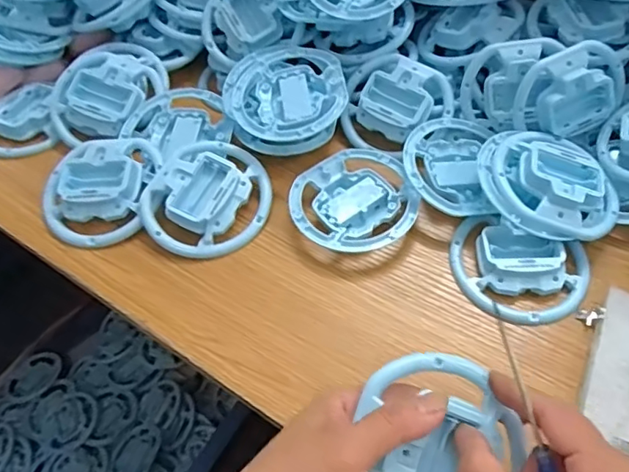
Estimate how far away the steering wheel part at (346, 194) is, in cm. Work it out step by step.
Endpoints: (287, 201), (421, 201)
Physical size ≈ 11.1 cm
Apparent size = 421 − 287 = 134 px
Focal length ≈ 540 px
Depth = focal length × physical size / apparent size = 540 × 11.1 / 134 = 44.7 cm
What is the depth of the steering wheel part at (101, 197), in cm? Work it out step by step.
Endpoints: (48, 176), (154, 176)
Physical size ≈ 8.9 cm
Apparent size = 154 − 48 = 106 px
Depth = focal length × physical size / apparent size = 540 × 8.9 / 106 = 45.3 cm
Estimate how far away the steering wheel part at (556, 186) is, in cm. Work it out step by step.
Endpoints: (482, 189), (614, 189)
Physical size ≈ 10.5 cm
Apparent size = 614 − 482 = 132 px
Depth = focal length × physical size / apparent size = 540 × 10.5 / 132 = 43.0 cm
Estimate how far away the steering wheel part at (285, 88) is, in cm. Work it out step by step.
Endpoints: (221, 93), (348, 93)
Physical size ≈ 11.5 cm
Apparent size = 348 − 221 = 127 px
Depth = focal length × physical size / apparent size = 540 × 11.5 / 127 = 48.9 cm
